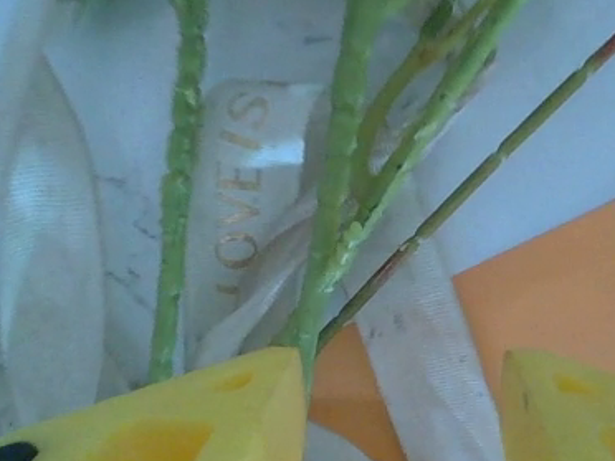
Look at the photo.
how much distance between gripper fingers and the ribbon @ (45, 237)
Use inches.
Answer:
about 3.7 inches
